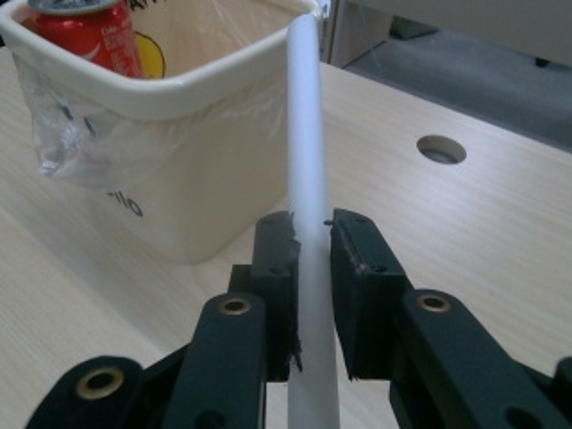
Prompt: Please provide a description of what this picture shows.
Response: A black two-fingered gripper is positioned around a long white rod above a light wooden table, beside a cream-coloured bin with a plastic liner and a red can inside.

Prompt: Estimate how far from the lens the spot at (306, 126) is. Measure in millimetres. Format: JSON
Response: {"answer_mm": 123}

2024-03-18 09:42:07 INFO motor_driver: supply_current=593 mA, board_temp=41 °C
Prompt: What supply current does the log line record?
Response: The log line records a supply current of 593 mA.

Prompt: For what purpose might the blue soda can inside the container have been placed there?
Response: The soda can is red rather than blue, and the photo does not establish why it was placed there.

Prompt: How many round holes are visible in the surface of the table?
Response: One hole.

